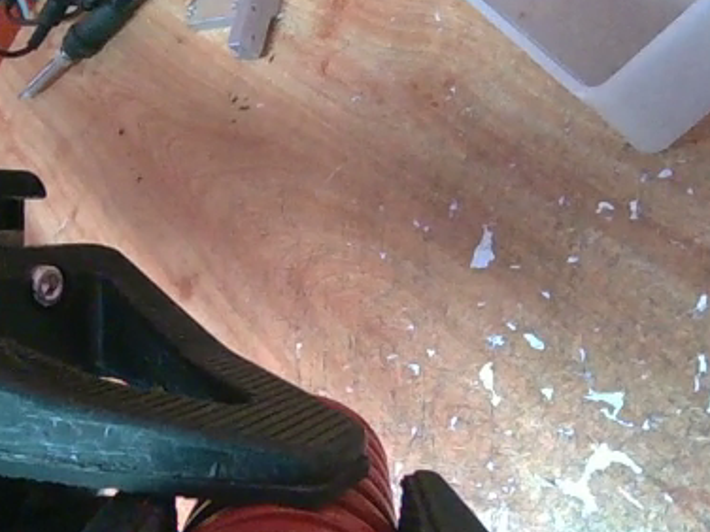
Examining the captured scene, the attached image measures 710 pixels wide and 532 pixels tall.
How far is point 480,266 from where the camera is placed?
0.308 meters

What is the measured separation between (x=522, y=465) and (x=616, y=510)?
0.035 m

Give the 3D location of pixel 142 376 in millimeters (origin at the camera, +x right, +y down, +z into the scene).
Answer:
(-37, 19, 124)

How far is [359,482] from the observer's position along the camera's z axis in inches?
3.50

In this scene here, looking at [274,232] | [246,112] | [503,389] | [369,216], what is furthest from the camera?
[246,112]

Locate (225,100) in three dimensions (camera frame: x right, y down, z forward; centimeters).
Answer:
(-7.6, -9.7, 42.3)

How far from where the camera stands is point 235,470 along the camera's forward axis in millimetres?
82

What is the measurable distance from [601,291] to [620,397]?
3.9 centimetres

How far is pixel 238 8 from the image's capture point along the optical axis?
1.341ft

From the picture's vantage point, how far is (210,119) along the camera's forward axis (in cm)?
42.6

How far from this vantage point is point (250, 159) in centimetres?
39.9

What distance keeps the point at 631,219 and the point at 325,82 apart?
175 millimetres

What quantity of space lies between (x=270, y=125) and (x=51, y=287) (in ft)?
0.919

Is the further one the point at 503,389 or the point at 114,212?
the point at 114,212

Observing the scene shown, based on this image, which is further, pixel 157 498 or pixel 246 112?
pixel 246 112

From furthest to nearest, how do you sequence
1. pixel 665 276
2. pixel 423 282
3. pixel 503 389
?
pixel 423 282 > pixel 503 389 > pixel 665 276

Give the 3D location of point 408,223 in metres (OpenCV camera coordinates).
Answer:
(0.023, -0.019, 0.332)

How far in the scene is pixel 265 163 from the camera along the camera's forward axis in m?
0.392

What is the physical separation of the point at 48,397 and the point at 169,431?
0.015 meters

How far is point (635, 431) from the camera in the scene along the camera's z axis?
260 millimetres

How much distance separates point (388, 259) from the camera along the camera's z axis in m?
0.333

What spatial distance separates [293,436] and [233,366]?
0.102 ft

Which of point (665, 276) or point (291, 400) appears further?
point (665, 276)
